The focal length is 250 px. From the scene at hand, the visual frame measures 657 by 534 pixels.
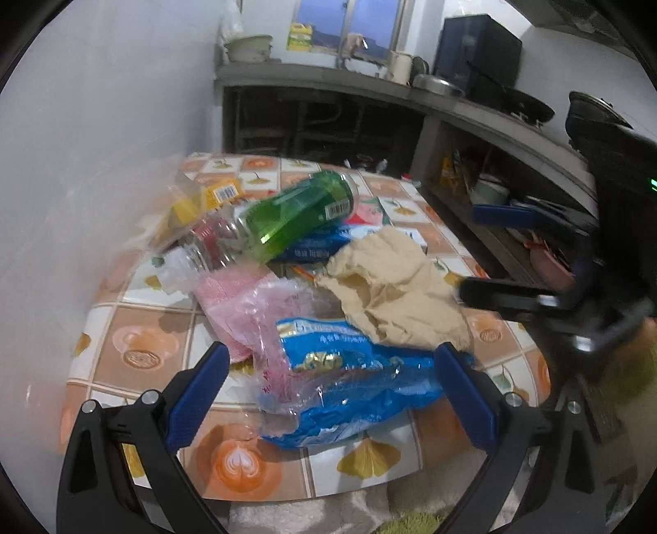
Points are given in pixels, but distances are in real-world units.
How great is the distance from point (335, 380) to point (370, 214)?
13.23 inches

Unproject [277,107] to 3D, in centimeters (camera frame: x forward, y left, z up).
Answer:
(123.7, 30.3, 101.2)

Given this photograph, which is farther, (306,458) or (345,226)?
(345,226)

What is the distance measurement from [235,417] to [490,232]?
94.3 cm

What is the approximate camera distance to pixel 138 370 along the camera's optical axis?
6.74 inches

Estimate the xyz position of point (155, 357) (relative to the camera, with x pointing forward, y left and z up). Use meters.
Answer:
(0.187, 0.161, -0.074)

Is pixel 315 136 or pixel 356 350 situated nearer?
pixel 356 350

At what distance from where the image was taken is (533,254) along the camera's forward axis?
644 millimetres

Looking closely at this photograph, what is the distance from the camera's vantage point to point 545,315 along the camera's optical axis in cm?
8.2

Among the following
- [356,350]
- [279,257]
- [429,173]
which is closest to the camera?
[356,350]

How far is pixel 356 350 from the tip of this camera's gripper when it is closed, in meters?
0.027

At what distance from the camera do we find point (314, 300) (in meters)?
0.206

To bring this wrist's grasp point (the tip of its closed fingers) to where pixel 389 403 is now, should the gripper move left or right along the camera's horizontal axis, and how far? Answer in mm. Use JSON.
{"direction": "right", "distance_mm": 41}

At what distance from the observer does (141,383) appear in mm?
163

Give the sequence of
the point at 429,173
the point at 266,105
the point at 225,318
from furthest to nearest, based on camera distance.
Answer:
the point at 266,105 → the point at 429,173 → the point at 225,318

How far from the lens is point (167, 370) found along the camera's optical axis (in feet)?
0.600

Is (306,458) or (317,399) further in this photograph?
(306,458)

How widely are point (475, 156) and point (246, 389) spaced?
135.1cm

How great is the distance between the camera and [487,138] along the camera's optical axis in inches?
25.68

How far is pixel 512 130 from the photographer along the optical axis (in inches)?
20.31

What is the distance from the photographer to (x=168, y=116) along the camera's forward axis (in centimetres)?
43.4

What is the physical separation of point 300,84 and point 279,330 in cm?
117.1

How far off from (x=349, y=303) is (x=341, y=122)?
4.718 feet

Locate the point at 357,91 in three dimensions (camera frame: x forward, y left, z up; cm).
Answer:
(95.4, -13.7, 87.7)

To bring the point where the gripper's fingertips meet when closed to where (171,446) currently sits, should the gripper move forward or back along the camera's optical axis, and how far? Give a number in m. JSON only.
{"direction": "back", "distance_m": 0.078}

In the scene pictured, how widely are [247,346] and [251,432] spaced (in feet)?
0.240

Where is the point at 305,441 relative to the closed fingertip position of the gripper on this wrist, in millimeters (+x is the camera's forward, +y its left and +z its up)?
(5, 14, -69)
